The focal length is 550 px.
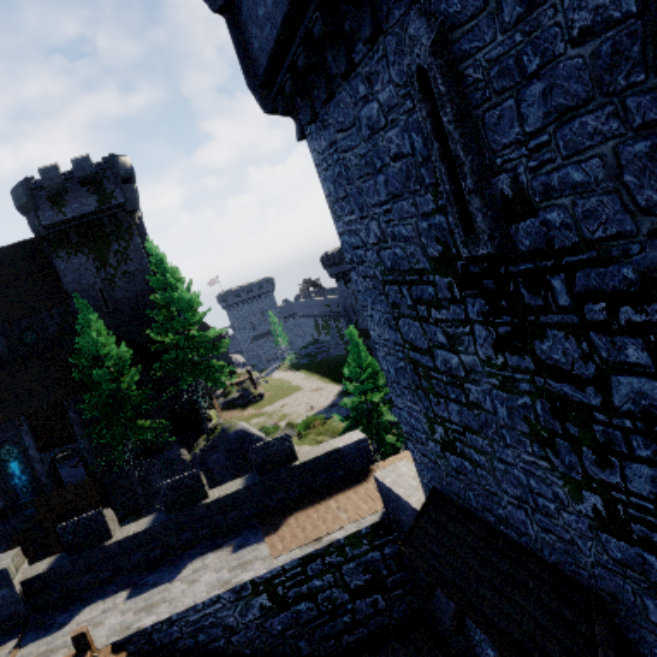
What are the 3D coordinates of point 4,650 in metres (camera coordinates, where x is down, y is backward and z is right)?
(8.32, -13.55, -8.37)

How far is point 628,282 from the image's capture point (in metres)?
4.72

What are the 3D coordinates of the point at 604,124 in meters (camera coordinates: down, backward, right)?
(-1.56, -4.40, 2.10)

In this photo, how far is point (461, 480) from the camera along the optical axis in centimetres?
945

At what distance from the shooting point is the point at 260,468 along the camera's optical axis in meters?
17.1

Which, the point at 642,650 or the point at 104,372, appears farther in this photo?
the point at 104,372

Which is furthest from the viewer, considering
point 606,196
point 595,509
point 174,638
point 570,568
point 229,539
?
point 229,539

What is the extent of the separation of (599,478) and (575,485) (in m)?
0.49

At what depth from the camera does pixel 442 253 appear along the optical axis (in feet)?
24.2

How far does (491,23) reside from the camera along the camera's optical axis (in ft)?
16.8

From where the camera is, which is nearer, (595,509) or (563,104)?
(563,104)

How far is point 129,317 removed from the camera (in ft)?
126

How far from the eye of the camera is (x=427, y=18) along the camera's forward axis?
5868mm

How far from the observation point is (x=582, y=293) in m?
5.25

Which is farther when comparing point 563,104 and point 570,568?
point 570,568

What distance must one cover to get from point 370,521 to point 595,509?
28.8 ft

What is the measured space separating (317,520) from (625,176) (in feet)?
42.4

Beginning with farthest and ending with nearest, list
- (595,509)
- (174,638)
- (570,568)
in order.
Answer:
(174,638)
(570,568)
(595,509)

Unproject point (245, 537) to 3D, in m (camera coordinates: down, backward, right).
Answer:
(6.05, -15.66, -2.45)

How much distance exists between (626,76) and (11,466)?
3881 cm

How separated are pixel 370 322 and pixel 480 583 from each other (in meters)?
4.93

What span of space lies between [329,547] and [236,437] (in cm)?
2234

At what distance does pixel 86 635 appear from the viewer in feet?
39.6
